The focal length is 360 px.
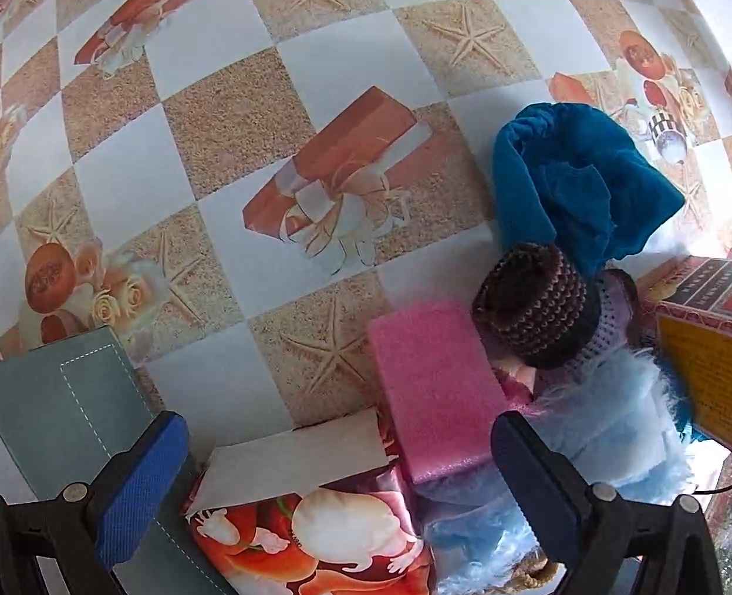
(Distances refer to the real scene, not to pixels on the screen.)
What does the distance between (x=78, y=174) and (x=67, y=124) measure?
1.51 inches

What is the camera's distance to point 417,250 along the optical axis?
0.541 feet

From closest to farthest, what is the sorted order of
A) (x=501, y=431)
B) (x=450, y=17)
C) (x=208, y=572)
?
(x=501, y=431), (x=208, y=572), (x=450, y=17)

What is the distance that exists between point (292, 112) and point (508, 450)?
0.16 metres

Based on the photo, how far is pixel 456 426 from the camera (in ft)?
0.39

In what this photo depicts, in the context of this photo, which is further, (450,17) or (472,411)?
(450,17)

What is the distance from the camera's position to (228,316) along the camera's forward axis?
16.4cm

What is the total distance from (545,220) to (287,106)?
0.416ft

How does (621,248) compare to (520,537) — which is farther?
(621,248)

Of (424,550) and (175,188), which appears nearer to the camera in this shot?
(424,550)

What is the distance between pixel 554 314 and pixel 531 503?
69mm

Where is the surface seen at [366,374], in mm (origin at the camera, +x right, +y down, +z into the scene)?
(0, 37, 171)

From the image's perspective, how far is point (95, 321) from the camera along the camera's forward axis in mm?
159

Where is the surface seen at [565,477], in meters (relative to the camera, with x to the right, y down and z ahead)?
(0.049, 0.042, 0.069)

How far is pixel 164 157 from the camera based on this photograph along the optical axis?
15.1cm

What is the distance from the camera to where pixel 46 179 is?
14.5 cm

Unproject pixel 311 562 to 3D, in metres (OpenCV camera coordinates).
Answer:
(-0.019, 0.102, 0.111)

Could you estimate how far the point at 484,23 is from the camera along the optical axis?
151 mm

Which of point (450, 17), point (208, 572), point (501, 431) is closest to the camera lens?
point (501, 431)

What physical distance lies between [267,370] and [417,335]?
0.246ft

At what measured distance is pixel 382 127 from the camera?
15.7 cm

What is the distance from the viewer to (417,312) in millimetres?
153

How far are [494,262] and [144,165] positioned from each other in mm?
183
